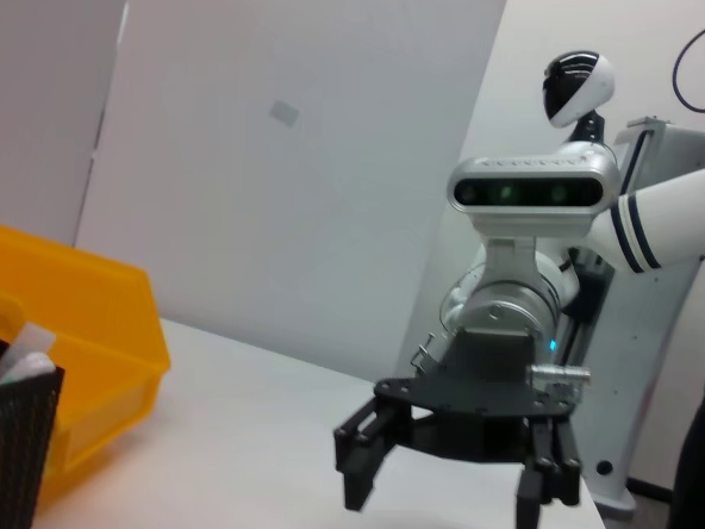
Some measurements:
From where this photo was taken, how far away is the surface at 16,379? A rough figure will do.
=> about 31cm
Let me know the depth of the surface at 448,317. A rough figure will do.
=> about 206cm
Which of the two, the surface at 66,456 or the surface at 10,291, is further from the camera?
=> the surface at 10,291
Please tell me the depth of the surface at 622,336 as seen from the camera. A rough figure will do.
=> about 201cm
What distance separates the surface at 10,291 from the surface at 622,336? A rough figure will do.
=> about 179cm
Estimate how far from the lens the surface at 355,322 is. A rough figure will do.
=> about 85cm
The surface at 16,379 and the surface at 448,317: distance? A rough figure will do.
=> about 181cm
Let me know the depth of the surface at 460,439. A rough figure will do.
=> about 40cm
